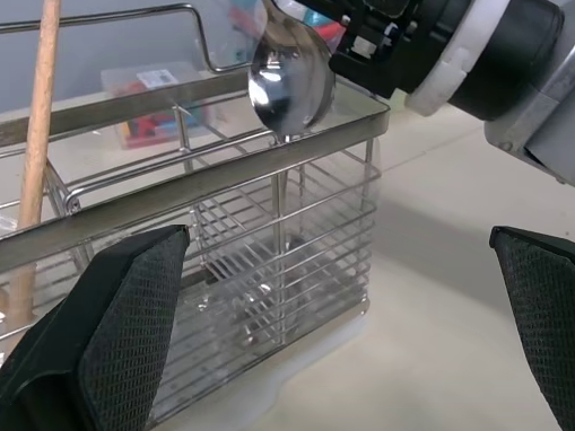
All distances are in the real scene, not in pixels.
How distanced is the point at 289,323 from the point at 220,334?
0.042 meters

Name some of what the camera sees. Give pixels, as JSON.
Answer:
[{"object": "metal spoon", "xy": [289, 88]}]

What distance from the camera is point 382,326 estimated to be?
272 millimetres

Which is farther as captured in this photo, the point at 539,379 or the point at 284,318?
the point at 284,318

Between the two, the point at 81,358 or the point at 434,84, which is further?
the point at 434,84

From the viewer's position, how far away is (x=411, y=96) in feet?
0.504

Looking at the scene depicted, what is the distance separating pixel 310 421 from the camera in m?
0.226

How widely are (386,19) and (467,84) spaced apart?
0.035 metres

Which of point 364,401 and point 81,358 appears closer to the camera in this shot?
point 81,358

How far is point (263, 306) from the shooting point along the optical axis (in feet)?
0.836

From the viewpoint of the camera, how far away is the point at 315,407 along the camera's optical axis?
0.232m

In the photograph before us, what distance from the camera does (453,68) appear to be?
136 mm

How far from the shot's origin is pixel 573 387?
7.2 cm

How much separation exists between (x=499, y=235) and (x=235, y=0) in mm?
494

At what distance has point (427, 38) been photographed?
5.26 inches

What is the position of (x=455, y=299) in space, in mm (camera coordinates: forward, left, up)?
(287, -110, -55)

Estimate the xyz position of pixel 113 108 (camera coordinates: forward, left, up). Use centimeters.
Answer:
(21.0, 8.1, 5.0)

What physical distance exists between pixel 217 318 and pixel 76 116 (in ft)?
0.397
